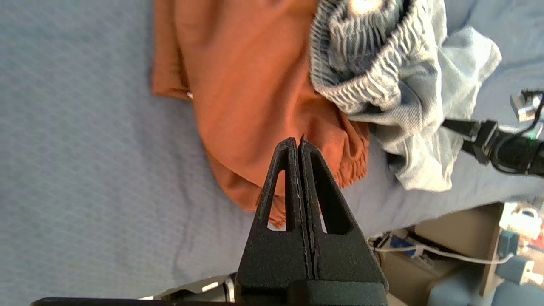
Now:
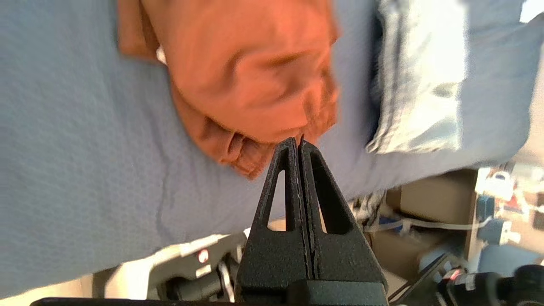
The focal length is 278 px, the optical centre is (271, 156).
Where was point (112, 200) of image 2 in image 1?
[130, 246]
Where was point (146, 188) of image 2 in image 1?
[166, 233]
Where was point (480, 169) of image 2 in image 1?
[506, 203]
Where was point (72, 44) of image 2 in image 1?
[103, 85]
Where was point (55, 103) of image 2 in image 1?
[79, 148]
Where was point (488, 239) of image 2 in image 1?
[507, 276]
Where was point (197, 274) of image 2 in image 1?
[203, 289]
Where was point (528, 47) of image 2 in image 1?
out of view
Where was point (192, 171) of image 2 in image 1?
[215, 215]
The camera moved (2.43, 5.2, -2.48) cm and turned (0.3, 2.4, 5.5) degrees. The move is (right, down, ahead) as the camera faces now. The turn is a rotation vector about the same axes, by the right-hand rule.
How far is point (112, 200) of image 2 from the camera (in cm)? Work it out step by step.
Match in image 1: (130, 246)
Lens distortion: small
With the camera's turn undone = (130, 246) rotated by (-0.3, -2.4, -5.5) degrees = (124, 264)
Shift in y = 264 - 200 = 64 px
Pixels from centre = 264 - 156 = 108 px
Depth = (focal length * move down - pixels from centre * move ahead) / shift = (278 * 5.2 - 108 * (-2.48)) / 64 = (1445.6 - (-267.84)) / 64 = 1713.44 / 64 = 26.8 cm
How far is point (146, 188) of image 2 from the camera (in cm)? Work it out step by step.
Match in image 1: (166, 233)
Lens distortion: small
With the camera's turn undone = (166, 233) rotated by (-0.3, -2.4, -5.5) degrees = (160, 246)
Shift in y = 246 - 188 = 58 px
Pixels from centre = 246 - 156 = 90 px
Depth = (focal length * move down - pixels from centre * move ahead) / shift = (278 * 5.2 - 90 * (-2.48)) / 58 = (1445.6 - (-223.2)) / 58 = 1668.8 / 58 = 28.8 cm
